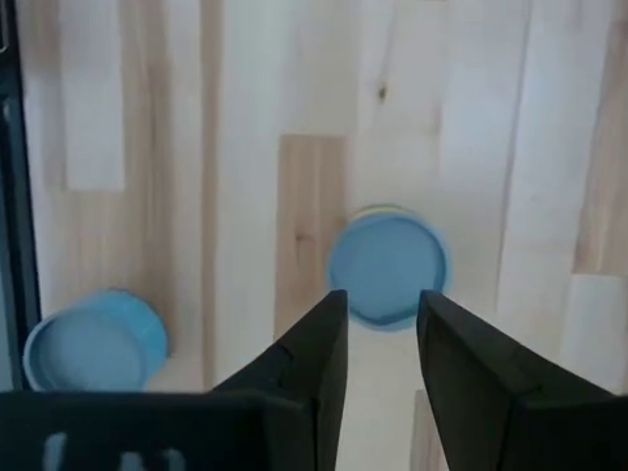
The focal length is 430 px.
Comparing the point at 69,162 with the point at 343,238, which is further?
the point at 69,162

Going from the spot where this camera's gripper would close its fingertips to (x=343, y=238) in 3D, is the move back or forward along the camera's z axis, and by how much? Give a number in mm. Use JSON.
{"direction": "forward", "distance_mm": 110}

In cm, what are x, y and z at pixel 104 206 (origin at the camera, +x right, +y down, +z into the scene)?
(-12.1, -1.7, 25.3)

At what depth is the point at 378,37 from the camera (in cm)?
23.1

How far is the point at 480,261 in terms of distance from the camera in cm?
24.3

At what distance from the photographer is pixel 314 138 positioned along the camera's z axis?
0.240 metres

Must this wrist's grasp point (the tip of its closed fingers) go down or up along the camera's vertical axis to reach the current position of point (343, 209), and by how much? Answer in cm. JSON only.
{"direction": "up", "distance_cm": 3.4}

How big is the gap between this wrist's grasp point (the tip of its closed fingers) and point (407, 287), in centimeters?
11.8

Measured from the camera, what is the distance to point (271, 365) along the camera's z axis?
0.067 meters

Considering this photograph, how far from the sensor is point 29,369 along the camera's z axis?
0.773ft

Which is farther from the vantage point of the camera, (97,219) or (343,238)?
(97,219)

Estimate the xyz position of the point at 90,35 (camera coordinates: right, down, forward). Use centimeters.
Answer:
(-12.2, -11.0, 24.0)

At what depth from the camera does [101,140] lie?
0.813ft

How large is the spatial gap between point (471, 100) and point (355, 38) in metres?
0.073

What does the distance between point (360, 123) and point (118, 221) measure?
0.497ft

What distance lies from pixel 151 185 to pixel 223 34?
0.093 meters

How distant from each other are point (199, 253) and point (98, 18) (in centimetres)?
13.9

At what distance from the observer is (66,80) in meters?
0.244

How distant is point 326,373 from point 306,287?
0.186 metres

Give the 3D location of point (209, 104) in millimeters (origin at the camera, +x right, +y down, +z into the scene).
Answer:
(-58, -74, 241)

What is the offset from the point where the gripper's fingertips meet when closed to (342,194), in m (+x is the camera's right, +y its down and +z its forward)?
(-0.002, -0.043, 0.135)

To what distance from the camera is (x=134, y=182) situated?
9.85 inches

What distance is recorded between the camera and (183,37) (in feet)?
0.777

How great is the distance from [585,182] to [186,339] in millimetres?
254
